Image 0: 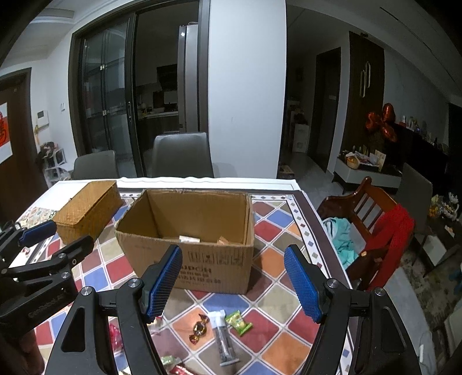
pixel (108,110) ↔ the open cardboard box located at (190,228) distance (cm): 176.1
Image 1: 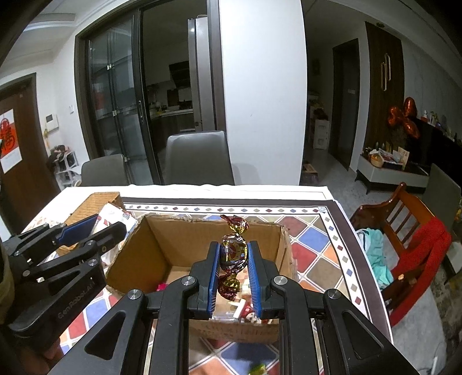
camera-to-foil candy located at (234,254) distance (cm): 11.0
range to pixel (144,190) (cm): 67.1
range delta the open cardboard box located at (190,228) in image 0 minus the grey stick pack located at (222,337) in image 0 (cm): 19.4
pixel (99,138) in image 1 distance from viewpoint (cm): 156.1
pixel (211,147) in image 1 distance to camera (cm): 101.9
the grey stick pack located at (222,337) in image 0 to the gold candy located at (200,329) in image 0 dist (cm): 3.9
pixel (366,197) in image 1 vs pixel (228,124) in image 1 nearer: pixel (228,124) in image 1
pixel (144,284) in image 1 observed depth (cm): 25.4
